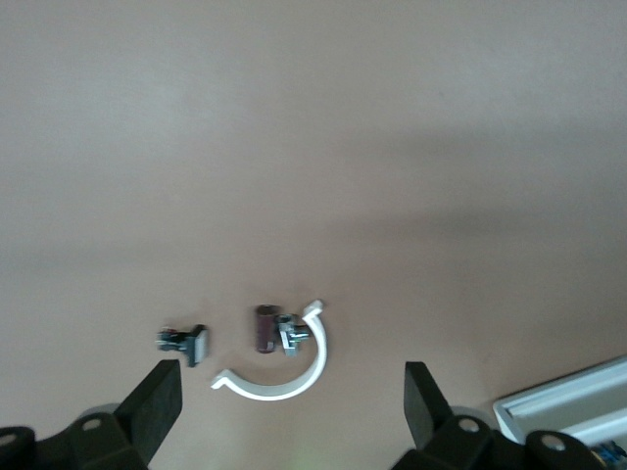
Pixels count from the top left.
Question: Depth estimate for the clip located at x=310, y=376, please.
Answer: Measured from the camera, the clip located at x=310, y=376 is 547mm away.

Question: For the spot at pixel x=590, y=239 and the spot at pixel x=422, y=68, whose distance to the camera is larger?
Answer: As for the spot at pixel x=590, y=239 and the spot at pixel x=422, y=68, the farther away is the spot at pixel x=590, y=239.

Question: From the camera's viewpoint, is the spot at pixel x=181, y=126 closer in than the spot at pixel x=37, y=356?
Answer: Yes

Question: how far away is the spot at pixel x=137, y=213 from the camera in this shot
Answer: The spot at pixel x=137, y=213 appears at a camera distance of 487mm.

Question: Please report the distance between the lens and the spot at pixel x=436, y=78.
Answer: Relative to the camera, the spot at pixel x=436, y=78 sits at a depth of 446mm.

